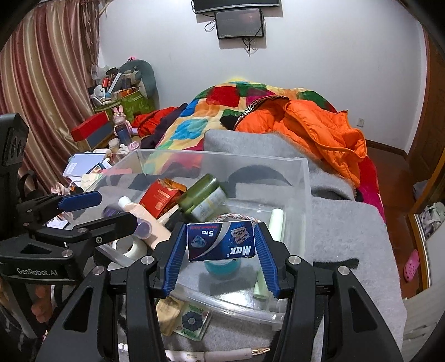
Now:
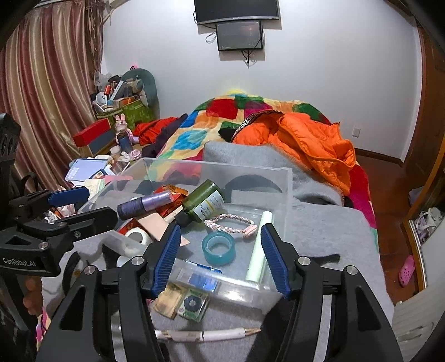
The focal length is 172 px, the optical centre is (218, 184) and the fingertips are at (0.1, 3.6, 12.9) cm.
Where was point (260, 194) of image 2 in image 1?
[268, 188]
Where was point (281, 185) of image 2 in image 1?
[291, 177]
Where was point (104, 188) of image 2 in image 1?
[97, 184]
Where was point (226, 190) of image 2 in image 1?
[229, 183]
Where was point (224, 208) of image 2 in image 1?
[227, 205]
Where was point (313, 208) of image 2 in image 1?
[327, 204]
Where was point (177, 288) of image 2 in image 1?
[174, 303]
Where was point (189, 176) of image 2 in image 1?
[189, 168]
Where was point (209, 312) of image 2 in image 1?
[211, 330]
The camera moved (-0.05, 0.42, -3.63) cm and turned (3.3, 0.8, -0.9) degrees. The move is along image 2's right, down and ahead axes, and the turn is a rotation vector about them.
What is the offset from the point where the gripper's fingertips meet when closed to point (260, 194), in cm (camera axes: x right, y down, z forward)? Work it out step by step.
Match in image 1: (268, 188)
Lens distortion: small
Without the rotation = (268, 188) rotated by (-3.3, -0.8, 0.9) degrees = (265, 199)
Shift in x = 265 − 260 = 5 px, too small to triangulate
Estimated depth ≈ 24.7 cm
Right of the camera = (x − centre x) × depth / focal length = (260 − 218) × 24.7 / 172 = 6.0 cm
Down from the camera = (y − centre y) × depth / focal length = (194 − 184) × 24.7 / 172 = 1.4 cm
Offset = (right, down, depth) − fingertips = (6.0, 1.4, 24.7) − (0.1, 3.6, 12.9) = (5.9, -2.2, 11.8) cm
If I closed now, would that point be between the fingertips? no
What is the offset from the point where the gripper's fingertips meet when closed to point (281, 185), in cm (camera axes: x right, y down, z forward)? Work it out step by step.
Match in image 1: (291, 177)
Lens distortion: too large to triangulate
Estimated depth ≈ 22.7 cm
Right of the camera ≈ 8.7 cm
Down from the camera ≈ 0.1 cm
Offset = (right, down, depth) − fingertips = (8.7, 0.1, 22.7) − (0.1, 3.6, 12.9) = (8.6, -3.5, 9.8) cm
If I closed now, would that point be between the fingertips? no
